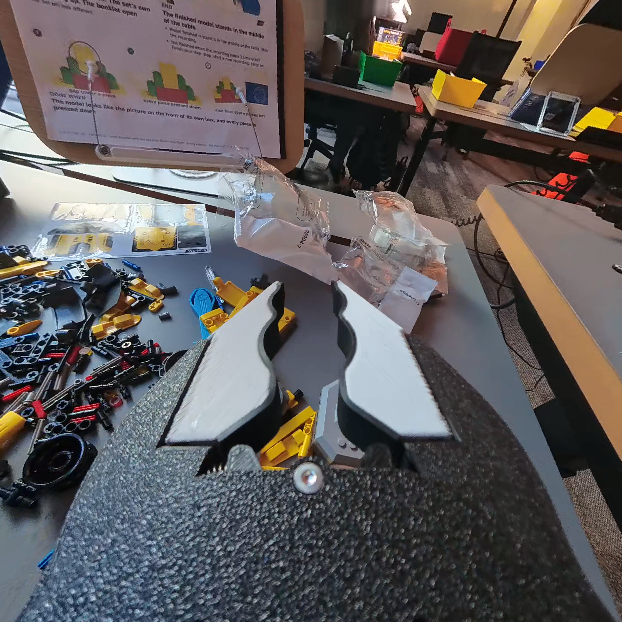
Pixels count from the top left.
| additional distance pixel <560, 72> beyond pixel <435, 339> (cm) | 82.8 |
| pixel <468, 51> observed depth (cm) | 249.6 |
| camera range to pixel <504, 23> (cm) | 377.8 |
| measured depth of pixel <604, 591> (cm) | 17.9 |
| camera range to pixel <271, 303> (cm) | 11.5 |
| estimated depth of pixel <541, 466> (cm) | 23.0 |
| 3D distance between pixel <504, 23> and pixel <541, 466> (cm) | 615.2 |
